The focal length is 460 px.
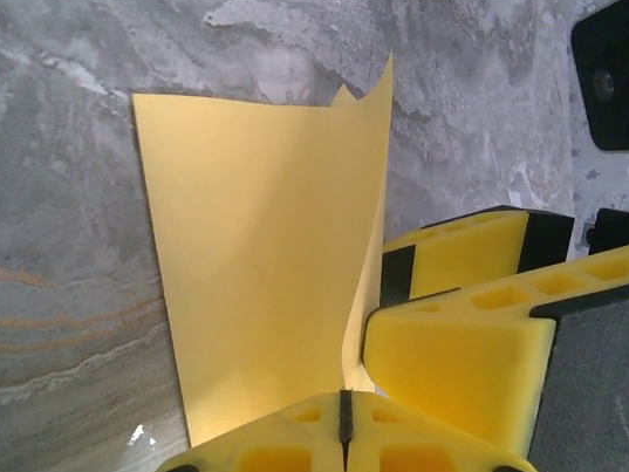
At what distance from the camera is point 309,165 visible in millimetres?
134

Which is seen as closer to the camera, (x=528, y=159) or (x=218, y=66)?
(x=218, y=66)

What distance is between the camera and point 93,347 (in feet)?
0.28

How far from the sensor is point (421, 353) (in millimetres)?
91

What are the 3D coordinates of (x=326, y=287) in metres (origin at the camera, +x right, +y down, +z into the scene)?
(0.004, 0.016, 0.138)

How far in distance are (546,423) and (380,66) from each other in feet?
0.43

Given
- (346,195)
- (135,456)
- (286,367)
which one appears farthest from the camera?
(346,195)

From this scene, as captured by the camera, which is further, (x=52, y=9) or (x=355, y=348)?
(x=355, y=348)

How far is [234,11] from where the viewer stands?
0.372 feet

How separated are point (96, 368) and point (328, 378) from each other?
0.224 feet

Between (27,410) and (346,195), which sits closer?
(27,410)

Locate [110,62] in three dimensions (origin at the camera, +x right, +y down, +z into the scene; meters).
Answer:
(-0.038, -0.033, 0.089)

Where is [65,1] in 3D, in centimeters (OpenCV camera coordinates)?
(-4.4, -4.1, 8.3)

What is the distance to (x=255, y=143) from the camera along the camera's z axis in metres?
0.12

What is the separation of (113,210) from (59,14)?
0.04 meters

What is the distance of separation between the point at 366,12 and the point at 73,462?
0.15 m

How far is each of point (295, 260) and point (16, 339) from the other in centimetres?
6.9

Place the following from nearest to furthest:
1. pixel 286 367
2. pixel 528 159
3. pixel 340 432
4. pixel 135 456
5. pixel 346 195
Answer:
pixel 340 432
pixel 135 456
pixel 286 367
pixel 346 195
pixel 528 159

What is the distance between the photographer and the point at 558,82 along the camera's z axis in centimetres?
42.7

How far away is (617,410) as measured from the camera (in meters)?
0.08

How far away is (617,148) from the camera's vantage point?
0.439ft

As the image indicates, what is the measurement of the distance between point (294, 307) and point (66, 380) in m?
0.06

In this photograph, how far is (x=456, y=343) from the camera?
85mm
